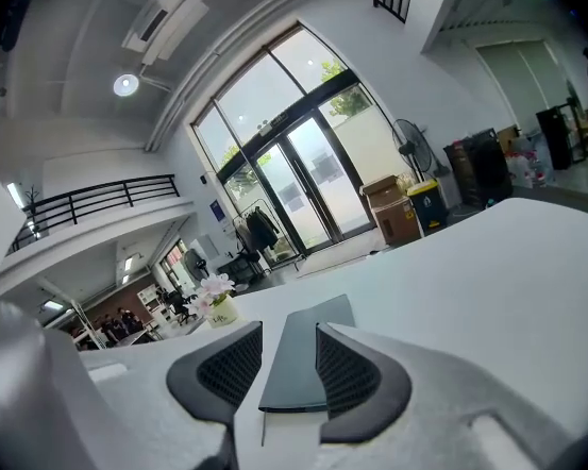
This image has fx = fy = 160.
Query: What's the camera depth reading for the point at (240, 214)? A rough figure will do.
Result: About 350cm.
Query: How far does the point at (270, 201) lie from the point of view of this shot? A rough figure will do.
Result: Roughly 330cm from the viewpoint.
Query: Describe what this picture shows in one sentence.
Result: A gripper with two dark, textured fingers hovers over a flat grey item on a white table in a high-ceilinged room with tall glass doors, a balcony and assorted boxes and equipment in the background.
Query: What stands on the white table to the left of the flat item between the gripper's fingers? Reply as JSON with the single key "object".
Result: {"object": "pale pink flowers in a small yellowish pot"}
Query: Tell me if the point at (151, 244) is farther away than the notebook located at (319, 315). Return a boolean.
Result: true
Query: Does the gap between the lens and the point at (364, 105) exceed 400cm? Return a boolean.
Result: false
